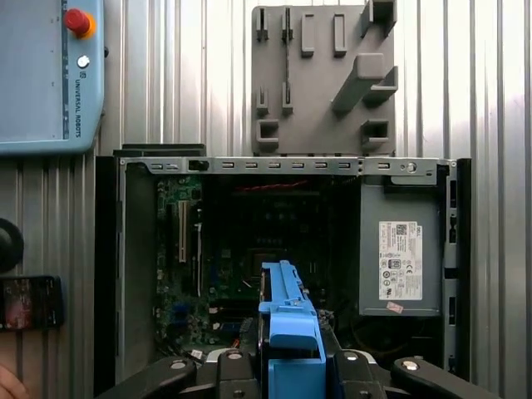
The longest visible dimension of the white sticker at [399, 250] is 0.077 m.
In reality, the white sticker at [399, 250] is 0.043 m wide.
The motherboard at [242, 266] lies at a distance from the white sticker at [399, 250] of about 0.222 m.
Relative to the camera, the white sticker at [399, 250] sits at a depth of 0.323 m.
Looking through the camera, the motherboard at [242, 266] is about 0.466 m away.
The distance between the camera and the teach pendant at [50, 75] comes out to 0.456 m.
